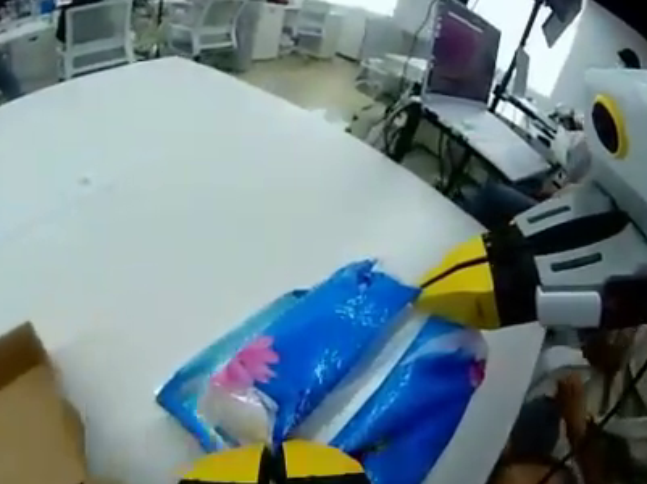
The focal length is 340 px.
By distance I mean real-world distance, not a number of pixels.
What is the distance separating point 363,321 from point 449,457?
0.220 metres

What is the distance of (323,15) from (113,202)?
460.4 cm

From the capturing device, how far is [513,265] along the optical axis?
0.142 meters

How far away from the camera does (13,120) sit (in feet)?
1.612

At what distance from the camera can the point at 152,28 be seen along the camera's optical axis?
300.5cm

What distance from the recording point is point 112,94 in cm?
62.5

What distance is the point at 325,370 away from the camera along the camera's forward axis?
0.408 feet

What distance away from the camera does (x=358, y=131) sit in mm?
2615

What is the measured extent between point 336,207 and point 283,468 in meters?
0.411

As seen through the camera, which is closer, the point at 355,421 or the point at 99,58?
the point at 355,421

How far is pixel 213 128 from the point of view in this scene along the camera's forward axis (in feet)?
1.875

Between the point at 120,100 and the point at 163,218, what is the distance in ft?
1.444

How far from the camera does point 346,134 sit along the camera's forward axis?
2.213 ft

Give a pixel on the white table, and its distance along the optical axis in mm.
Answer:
(116, 181), 406 mm

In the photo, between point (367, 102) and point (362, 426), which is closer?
point (362, 426)

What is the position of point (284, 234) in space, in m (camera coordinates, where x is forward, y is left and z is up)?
(0.407, 0.046, 0.009)

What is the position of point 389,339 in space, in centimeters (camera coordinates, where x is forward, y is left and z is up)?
(15.1, -3.1, -4.4)

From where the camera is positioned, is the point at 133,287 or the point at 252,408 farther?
the point at 133,287
